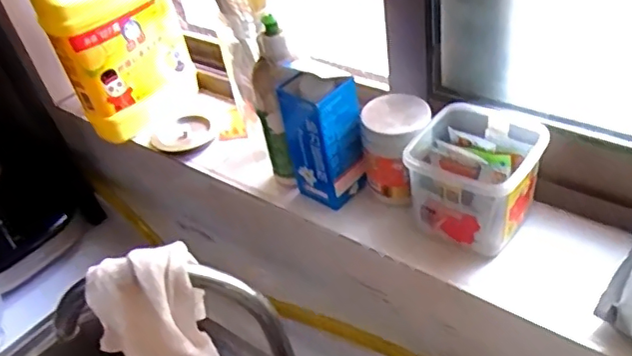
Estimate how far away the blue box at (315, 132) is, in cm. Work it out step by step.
Endpoints: (308, 71), (337, 210)
Actual size ~ 13.7 cm
Size in the image = sqrt((337 - 308)**2 + (210 - 71)**2) = 142 px
Focal length ~ 580 px
Distance from the camera = focal length * actual size / size in the image = 580 * 13.7 / 142 = 56.0 cm
